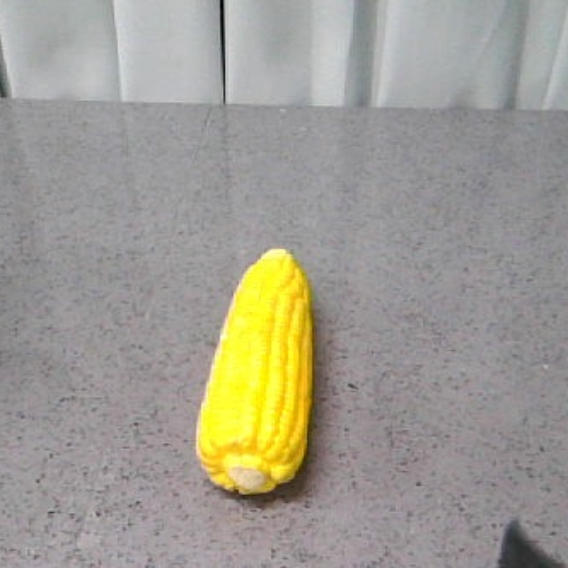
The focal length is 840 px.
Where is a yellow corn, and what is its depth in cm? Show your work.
Pixel: (256, 408)
Edges: (213, 366), (311, 377)
Apparent span = sqrt((311 - 213)^2 + (377 - 366)^2) = 99 px
Physical span ≈ 4.8 cm
Depth = focal length * physical span / apparent span = 840 * 4.8 / 99 = 40.7 cm
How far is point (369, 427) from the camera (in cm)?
42.9
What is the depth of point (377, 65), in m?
0.698
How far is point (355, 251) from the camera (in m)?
0.550
